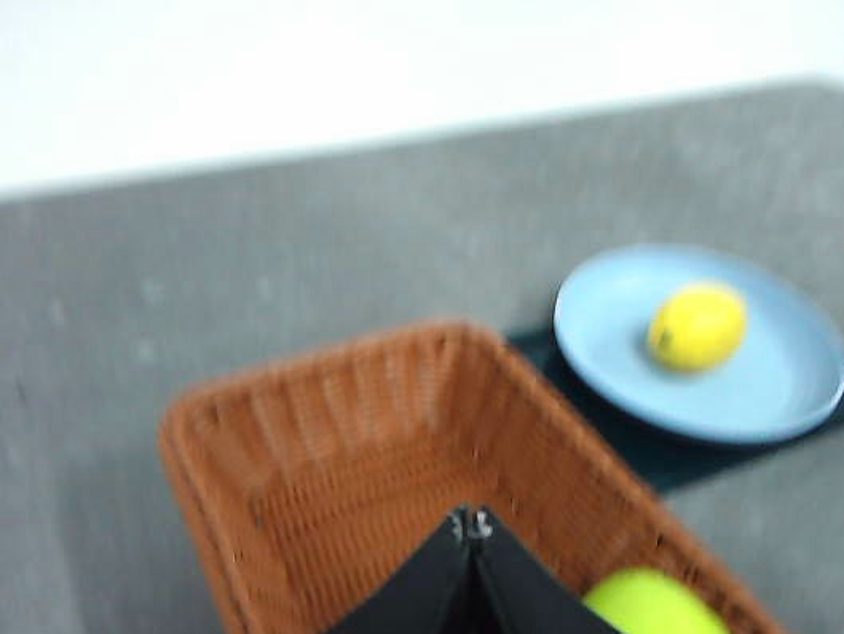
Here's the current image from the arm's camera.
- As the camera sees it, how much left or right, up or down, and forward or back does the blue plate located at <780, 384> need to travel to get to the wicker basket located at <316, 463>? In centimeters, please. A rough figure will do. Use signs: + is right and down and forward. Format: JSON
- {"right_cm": -31, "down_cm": 5, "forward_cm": -9}
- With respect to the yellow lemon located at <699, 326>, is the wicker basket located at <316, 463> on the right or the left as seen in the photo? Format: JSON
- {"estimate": "left"}
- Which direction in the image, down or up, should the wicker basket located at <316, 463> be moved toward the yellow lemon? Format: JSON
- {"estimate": "up"}
